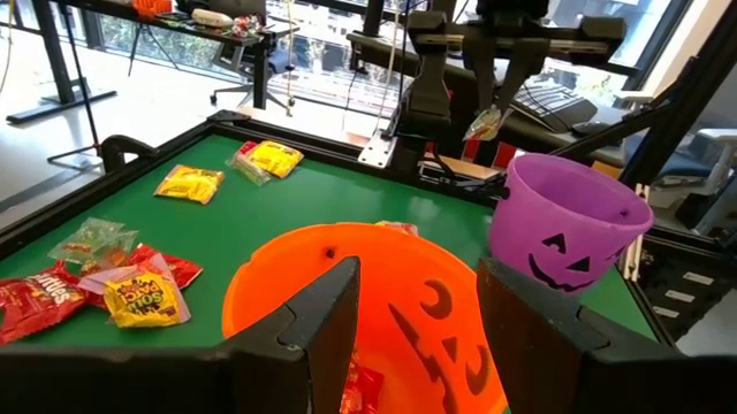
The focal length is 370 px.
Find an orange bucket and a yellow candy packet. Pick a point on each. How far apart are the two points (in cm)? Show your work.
Orange bucket: at (420, 339), depth ≈ 31.5 cm
Yellow candy packet: at (190, 183), depth ≈ 52.4 cm
Offset in the image plane ≈ 33.2 cm
Depth offset = 52.4 − 31.5 = 20.9 cm
Distance = √(offset in the image plane² + depth offset²) = √(33.2² + 20.9²) = 39.2 cm
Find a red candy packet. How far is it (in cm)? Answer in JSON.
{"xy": [42, 298], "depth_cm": 32.3}
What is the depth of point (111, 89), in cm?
279.6
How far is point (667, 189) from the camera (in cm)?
227.9
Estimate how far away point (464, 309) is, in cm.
27.8
